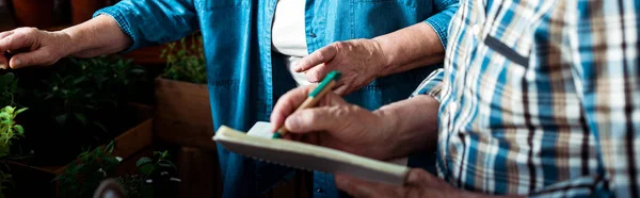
Operator: Estimate the camera's range to the green pen.
Robot: 99 cm
Operator: How far away does the notepad page at (309,158) sit from the point where this was shot?
Robot: 92 cm
Operator: How far away from the viewer does the surface at (450,164) sit?
Robot: 103 cm
Operator: Tell me how far into the scene the surface at (232,5) sits, measured from the camera.
Robot: 145 cm
